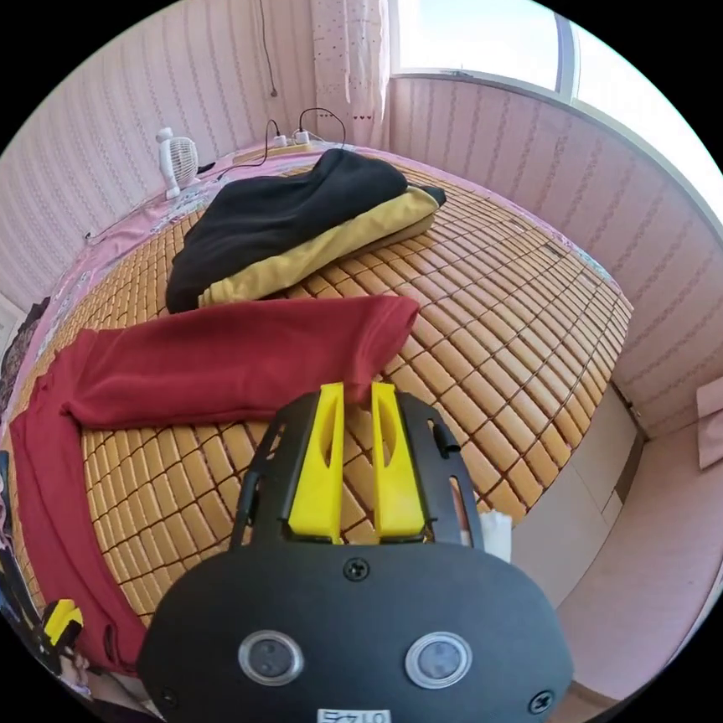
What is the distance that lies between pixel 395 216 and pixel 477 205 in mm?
245

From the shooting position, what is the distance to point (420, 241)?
11.23 inches

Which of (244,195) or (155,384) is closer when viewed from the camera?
(155,384)

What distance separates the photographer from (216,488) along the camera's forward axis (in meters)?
0.146

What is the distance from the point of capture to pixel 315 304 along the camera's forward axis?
20.2 centimetres

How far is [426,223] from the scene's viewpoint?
0.282m

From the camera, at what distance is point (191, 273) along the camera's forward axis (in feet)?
0.686

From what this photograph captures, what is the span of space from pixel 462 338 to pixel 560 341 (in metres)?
0.123

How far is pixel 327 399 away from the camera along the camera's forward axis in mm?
103

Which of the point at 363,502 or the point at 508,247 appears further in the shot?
the point at 508,247

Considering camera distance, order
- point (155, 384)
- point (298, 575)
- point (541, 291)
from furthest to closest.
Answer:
point (541, 291) → point (155, 384) → point (298, 575)

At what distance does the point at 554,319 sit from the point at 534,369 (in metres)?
0.090

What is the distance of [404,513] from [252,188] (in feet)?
1.340

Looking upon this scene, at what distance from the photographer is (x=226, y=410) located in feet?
0.562

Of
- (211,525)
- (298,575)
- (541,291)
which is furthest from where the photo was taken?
(541,291)

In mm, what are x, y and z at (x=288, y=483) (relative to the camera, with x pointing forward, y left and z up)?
(65, 23, -38)

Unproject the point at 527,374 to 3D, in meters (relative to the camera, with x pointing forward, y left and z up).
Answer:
(0.183, -0.151, -0.009)

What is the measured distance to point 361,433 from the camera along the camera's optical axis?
16.6 cm

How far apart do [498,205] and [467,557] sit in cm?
55.2

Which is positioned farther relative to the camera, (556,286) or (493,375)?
(556,286)

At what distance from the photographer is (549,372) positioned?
18.3cm

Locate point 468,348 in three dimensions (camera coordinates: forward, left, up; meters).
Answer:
(0.199, -0.096, 0.013)

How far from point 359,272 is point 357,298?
0.067 meters
